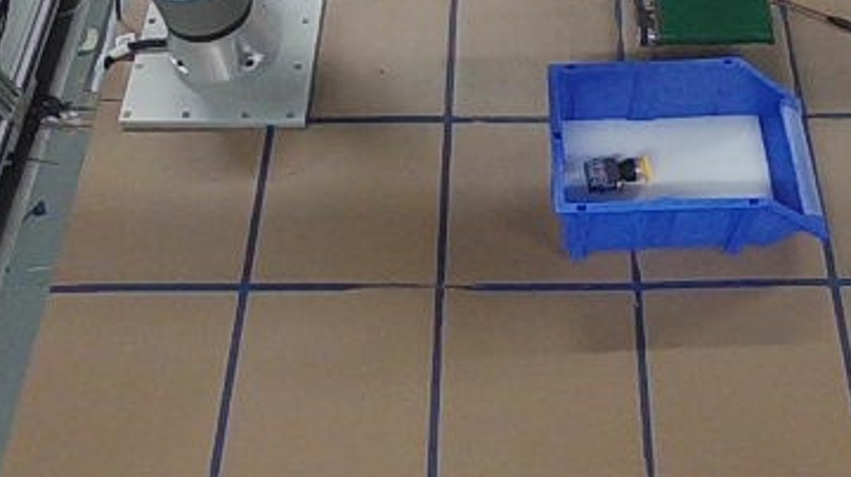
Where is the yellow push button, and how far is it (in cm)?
(601, 173), 107.3 cm
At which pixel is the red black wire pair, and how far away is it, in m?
(828, 17), 1.259 m
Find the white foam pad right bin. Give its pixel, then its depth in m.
(693, 159), 1.112 m
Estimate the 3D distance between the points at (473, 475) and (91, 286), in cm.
52.2
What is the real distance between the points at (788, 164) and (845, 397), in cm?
28.2
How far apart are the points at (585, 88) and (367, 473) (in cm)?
51.5
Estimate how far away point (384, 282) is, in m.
1.066
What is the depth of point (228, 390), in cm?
100.2
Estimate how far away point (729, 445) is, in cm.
96.5
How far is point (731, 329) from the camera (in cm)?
103.0
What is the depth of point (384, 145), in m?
1.161
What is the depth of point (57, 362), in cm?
101.9
